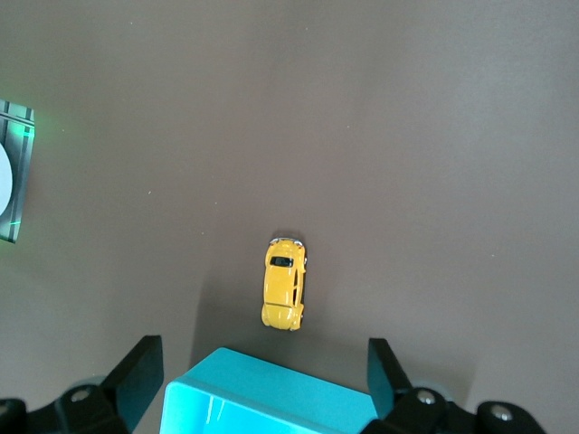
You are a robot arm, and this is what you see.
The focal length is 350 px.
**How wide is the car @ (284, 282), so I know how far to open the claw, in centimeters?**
4.7

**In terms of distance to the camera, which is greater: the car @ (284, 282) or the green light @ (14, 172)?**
green light

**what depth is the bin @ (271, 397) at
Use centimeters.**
35.7

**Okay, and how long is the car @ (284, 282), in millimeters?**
107

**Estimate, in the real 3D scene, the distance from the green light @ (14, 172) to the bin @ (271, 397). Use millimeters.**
480

